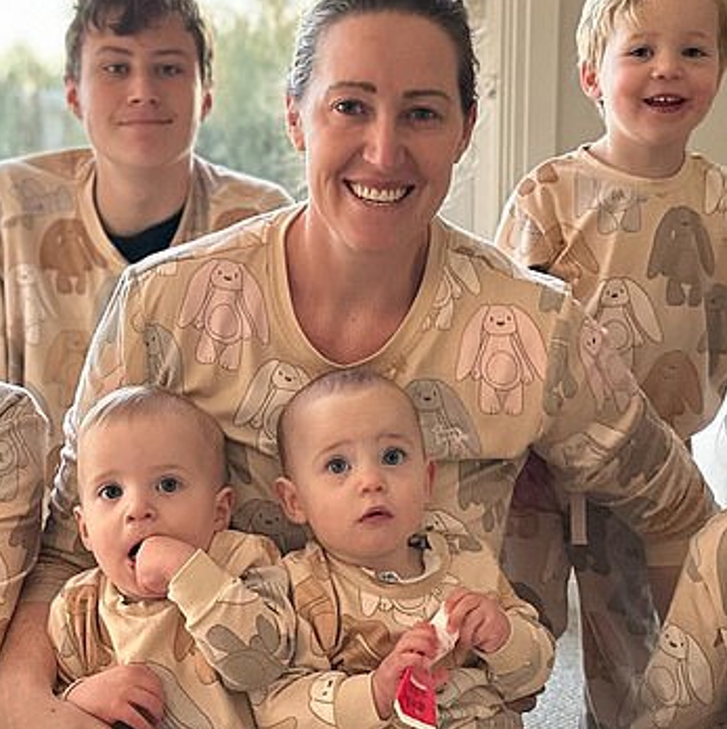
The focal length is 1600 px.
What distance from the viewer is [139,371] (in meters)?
1.59

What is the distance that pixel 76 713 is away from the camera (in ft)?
4.63

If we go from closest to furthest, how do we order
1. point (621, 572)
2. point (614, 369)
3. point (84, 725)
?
point (84, 725) → point (614, 369) → point (621, 572)

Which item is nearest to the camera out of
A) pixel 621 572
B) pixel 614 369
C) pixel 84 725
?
pixel 84 725

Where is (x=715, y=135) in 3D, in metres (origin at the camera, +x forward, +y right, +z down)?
(2.75, 0.60, -0.39)

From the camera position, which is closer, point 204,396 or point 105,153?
point 204,396

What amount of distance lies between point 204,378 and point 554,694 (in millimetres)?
1065

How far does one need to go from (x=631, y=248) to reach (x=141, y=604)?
0.82 metres

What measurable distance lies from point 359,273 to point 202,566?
1.16 ft

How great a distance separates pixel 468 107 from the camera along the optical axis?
5.28 ft

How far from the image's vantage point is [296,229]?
164 centimetres

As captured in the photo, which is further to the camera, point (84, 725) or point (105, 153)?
point (105, 153)

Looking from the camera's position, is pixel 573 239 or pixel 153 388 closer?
pixel 153 388

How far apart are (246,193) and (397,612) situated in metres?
0.83

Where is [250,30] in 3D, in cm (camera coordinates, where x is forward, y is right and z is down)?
(284, -20, -59)

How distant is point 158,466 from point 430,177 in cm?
38

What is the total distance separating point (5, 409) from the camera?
1.61 m

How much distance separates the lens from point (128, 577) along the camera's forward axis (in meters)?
1.46

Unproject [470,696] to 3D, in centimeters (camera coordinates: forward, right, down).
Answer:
(147, 10, 31)

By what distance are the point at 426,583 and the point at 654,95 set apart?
0.75 m

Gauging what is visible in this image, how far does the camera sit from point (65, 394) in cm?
207

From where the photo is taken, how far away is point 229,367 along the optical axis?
5.17ft

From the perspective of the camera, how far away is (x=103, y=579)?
1.51 metres
